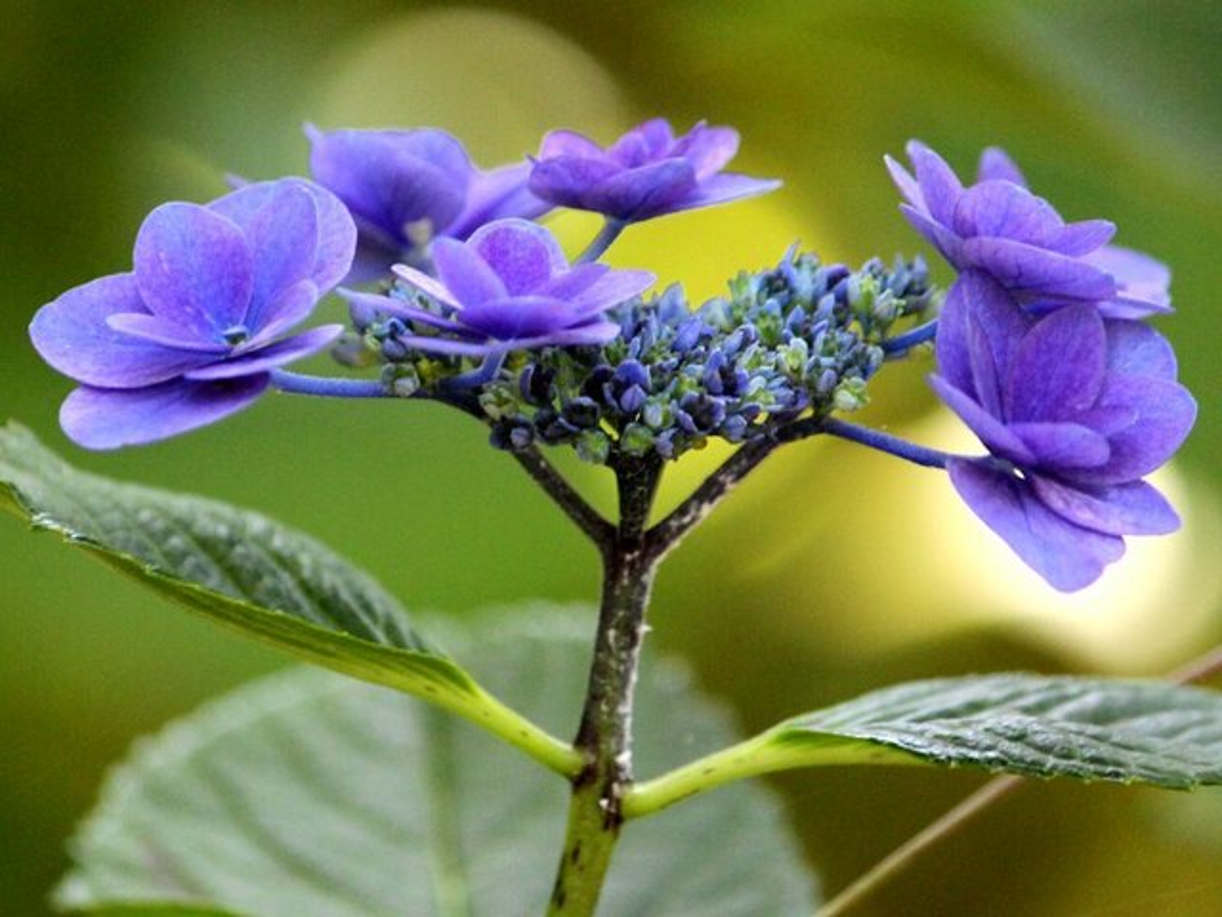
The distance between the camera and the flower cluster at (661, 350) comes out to twenty-six centimetres.
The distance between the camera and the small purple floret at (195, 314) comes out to twenty-six centimetres.
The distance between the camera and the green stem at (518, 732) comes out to twenty-eight centimetres.
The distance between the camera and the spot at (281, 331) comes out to twenty-five centimetres.
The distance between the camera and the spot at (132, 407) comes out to twenty-five centimetres.
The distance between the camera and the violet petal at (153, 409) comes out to twenty-five centimetres.
